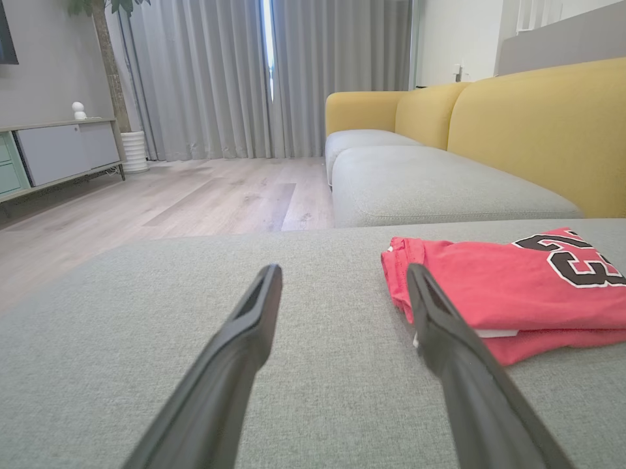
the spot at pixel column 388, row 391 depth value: 20.5 cm
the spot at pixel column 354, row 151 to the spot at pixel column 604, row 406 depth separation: 132.0 cm
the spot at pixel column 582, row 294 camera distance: 23.6 cm
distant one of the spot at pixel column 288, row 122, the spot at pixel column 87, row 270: the spot at pixel column 288, row 122
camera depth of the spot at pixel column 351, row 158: 132.5 cm
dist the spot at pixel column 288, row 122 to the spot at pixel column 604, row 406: 375.5 cm
